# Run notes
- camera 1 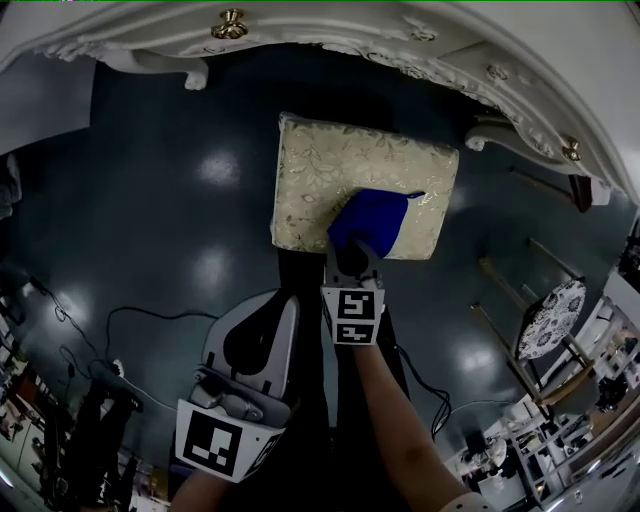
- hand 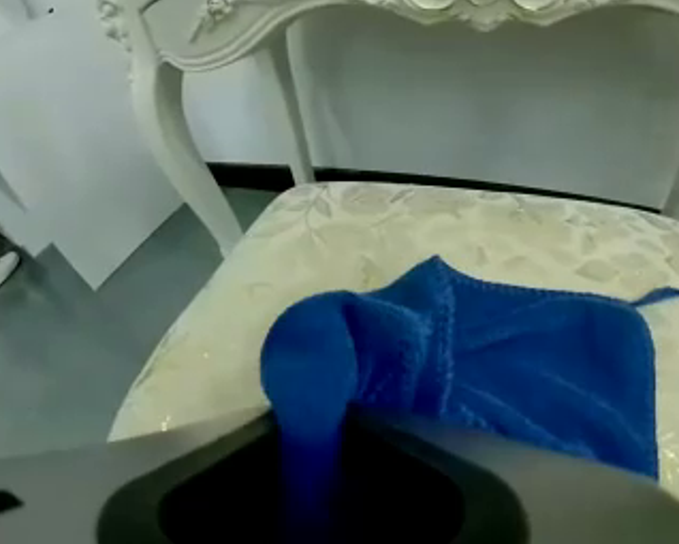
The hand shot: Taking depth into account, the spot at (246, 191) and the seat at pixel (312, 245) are 99.8 centimetres apart.
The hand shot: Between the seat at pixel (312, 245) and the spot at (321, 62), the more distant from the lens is the spot at (321, 62).
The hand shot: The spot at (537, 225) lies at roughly 17.1 centimetres from the camera.
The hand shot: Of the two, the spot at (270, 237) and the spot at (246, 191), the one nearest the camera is the spot at (270, 237).
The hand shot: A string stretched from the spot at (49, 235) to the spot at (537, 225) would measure 105.3 centimetres.
